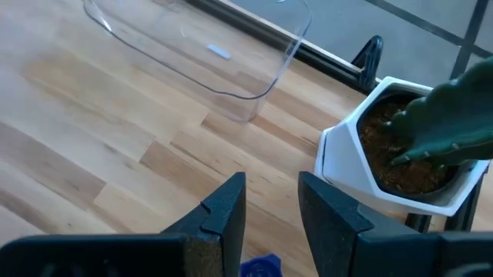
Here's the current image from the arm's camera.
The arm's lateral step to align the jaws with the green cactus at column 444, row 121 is 13.0 centimeters right.
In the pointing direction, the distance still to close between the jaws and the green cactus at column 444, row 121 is 7.8 centimeters.
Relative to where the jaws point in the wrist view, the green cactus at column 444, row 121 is 0.4 centimeters up.
